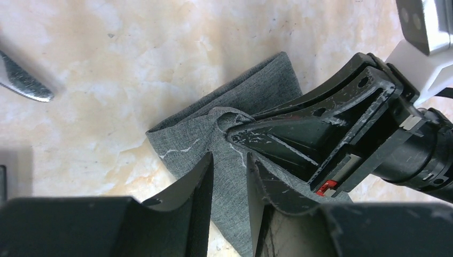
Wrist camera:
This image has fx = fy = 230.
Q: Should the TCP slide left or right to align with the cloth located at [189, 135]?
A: Left!
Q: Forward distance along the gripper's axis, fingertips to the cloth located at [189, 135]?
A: Roughly 1.5 in.
